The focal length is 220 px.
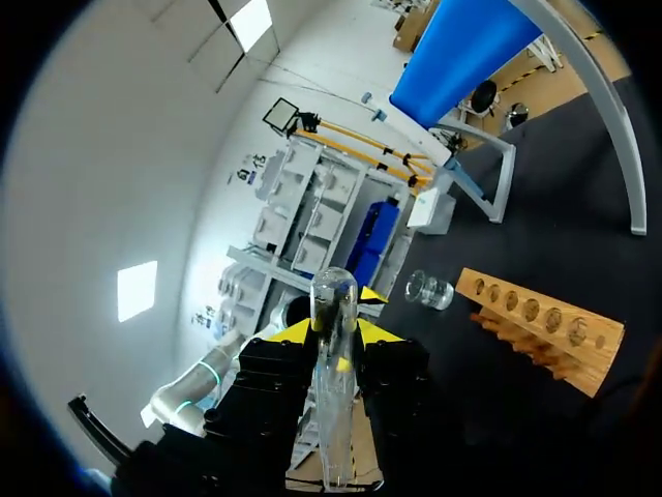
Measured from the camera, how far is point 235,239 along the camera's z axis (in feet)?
7.71

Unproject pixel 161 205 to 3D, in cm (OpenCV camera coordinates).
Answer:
(-170.1, -35.3, 162.4)

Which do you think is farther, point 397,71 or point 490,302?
point 397,71

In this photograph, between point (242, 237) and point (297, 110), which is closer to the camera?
point (297, 110)

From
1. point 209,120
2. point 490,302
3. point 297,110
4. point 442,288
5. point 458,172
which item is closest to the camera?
point 490,302

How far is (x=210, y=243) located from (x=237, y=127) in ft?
4.79

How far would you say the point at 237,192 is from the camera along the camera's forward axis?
2.30m

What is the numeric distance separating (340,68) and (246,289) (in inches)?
110.84

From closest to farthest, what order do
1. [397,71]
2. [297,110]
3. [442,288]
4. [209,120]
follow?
[442,288] → [297,110] → [209,120] → [397,71]

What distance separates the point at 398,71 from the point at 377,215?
205.5cm

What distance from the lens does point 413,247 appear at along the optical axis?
67.5 cm

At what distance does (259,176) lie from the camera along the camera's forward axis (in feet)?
7.50

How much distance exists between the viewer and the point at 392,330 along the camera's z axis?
57.4 centimetres

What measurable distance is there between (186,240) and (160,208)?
762 mm

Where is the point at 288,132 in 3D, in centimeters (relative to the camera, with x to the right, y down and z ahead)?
(-37.3, -86.5, 154.6)

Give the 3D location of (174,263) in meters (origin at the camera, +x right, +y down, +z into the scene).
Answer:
(-1.992, 0.271, 2.158)

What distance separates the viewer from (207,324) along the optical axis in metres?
2.45

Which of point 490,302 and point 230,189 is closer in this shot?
point 490,302

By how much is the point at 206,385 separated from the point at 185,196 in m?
2.19

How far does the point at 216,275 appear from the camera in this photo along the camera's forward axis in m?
2.39

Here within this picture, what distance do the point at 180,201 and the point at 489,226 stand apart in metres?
2.56

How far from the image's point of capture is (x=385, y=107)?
24.6 centimetres

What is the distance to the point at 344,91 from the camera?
86.48 inches
